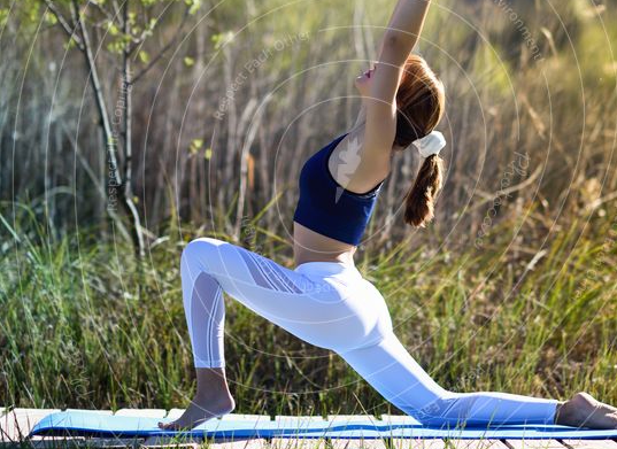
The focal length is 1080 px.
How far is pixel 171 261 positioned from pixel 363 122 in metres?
2.21

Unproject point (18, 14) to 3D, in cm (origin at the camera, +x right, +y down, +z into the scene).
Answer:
(-188, -137, 706)

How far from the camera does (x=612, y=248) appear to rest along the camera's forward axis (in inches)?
224

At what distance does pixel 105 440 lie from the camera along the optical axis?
363 cm

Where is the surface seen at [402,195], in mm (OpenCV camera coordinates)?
(521, -159, 5960)

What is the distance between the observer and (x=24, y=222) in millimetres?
6542

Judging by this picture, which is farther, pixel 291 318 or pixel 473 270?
pixel 473 270

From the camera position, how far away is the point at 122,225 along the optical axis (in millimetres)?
5641

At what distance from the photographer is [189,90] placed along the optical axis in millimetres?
6886

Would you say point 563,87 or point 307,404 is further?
point 563,87

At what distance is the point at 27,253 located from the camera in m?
5.33

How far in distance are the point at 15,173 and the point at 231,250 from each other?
372 centimetres

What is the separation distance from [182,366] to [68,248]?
54.2 inches

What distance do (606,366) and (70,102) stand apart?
430 cm

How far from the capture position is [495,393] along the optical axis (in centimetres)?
392

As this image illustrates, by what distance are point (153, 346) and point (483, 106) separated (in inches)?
96.7

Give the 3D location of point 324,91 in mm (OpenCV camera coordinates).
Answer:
(98, -814, 6586)

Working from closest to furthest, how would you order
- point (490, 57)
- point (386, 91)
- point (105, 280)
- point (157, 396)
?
1. point (386, 91)
2. point (157, 396)
3. point (105, 280)
4. point (490, 57)

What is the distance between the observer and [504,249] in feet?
18.2

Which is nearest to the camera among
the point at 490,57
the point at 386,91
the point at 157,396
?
the point at 386,91

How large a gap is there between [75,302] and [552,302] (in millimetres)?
2303

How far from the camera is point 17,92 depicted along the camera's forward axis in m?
7.18

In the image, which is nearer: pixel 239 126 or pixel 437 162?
pixel 437 162
